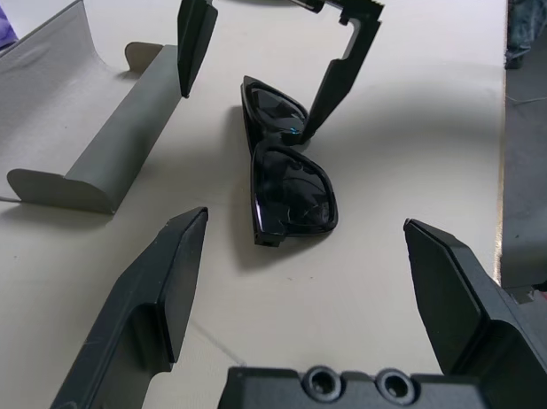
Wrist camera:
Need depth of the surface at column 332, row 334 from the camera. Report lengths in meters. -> Approx. 0.167 meters
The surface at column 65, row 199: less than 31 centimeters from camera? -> Yes
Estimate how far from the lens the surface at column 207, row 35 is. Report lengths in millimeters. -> Approx. 210 millimeters
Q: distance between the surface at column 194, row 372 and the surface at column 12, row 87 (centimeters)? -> Approx. 20.7 centimeters
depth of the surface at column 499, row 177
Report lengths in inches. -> Approx. 9.5 inches
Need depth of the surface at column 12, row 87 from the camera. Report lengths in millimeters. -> Approx. 218 millimeters
